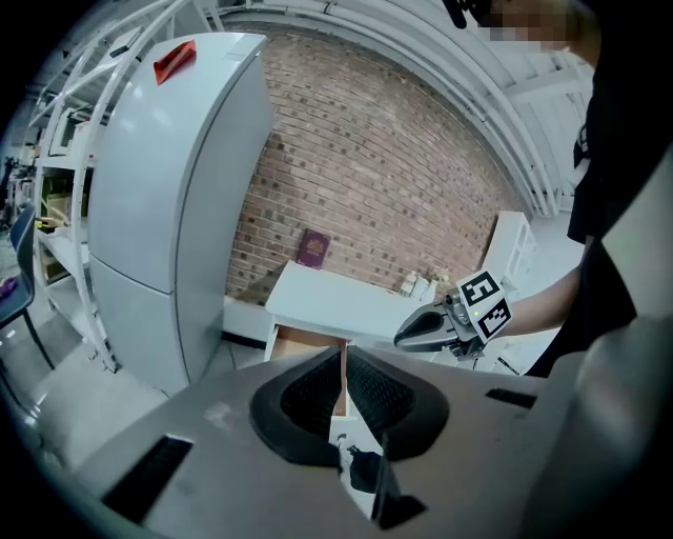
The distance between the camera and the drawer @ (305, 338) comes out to 62.9 cm.
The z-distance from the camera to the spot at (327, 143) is 82.6 cm.
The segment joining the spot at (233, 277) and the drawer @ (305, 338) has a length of 67.8 cm.
